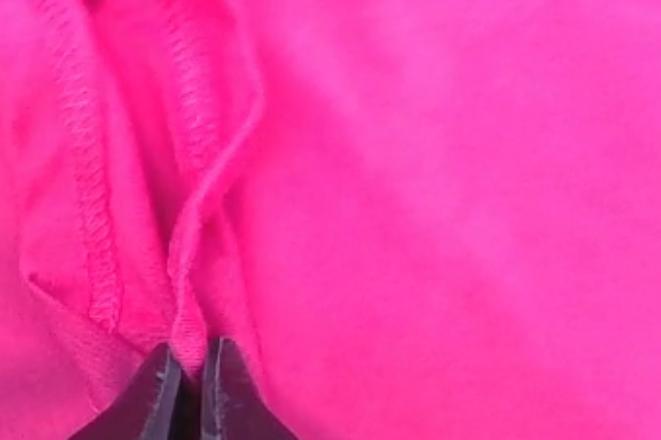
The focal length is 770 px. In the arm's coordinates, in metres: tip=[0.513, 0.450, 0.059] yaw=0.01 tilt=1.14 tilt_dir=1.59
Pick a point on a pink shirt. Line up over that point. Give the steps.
Pink shirt: pixel (531, 139)
Spot straight below the gripper: (199, 366)
Error right in the picture ≈ 0.073 m
Error up in the picture ≈ 0.048 m
Picture right, in the arm's axes = (cos(yaw), sin(yaw)) = (cos(0.01), sin(0.01)) = (1.000, 0.010)
Picture up, in the arm's axes = (-sin(yaw), cos(yaw)) = (-0.010, 1.000)
Move = error right · picture right + error up · picture up = 0.073 · (1.000, 0.010) + 0.048 · (-0.010, 1.000) = (0.073, 0.049) m
New position = tip + move = (0.513, 0.450) + (0.073, 0.049) = (0.586, 0.499) m
Length of the move = √(0.073² + 0.049²) = 0.088 m
Lined up to begin with (within 0.02 m)? 0.088 ≥ 0.02, so no
